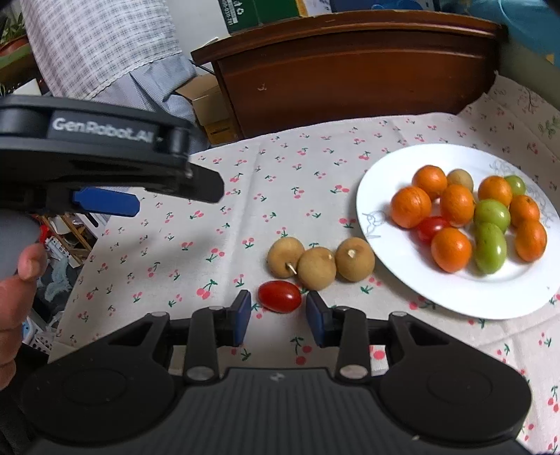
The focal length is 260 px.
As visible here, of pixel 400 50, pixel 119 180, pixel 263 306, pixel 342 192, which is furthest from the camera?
pixel 400 50

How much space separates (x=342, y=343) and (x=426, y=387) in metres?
0.030

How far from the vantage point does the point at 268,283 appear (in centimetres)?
17.2

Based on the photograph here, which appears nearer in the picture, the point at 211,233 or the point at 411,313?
the point at 411,313

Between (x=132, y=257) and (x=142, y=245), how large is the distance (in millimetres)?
19

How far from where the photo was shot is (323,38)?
11.24 inches

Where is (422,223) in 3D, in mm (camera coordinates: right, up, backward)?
(106, 8, -169)

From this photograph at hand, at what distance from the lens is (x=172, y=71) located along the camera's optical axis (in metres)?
0.519

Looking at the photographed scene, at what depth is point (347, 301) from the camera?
0.165 metres

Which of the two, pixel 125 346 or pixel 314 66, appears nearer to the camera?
pixel 125 346

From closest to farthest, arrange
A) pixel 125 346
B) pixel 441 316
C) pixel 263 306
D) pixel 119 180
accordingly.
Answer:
pixel 125 346, pixel 119 180, pixel 441 316, pixel 263 306

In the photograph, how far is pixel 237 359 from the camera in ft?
0.500

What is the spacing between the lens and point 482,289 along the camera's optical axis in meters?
0.127

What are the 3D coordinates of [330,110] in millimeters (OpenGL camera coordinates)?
(84, 196, -373)

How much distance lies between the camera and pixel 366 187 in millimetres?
218

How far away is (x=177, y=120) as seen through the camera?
0.080 meters

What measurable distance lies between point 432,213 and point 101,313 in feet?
1.047

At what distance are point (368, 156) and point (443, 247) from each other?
16.4 cm

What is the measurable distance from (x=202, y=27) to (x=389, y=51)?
26.21 inches

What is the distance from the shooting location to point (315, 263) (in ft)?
0.548

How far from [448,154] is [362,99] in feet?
0.579

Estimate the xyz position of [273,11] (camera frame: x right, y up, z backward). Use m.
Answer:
(-0.004, 0.308, -0.260)

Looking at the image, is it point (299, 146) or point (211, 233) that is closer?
point (211, 233)
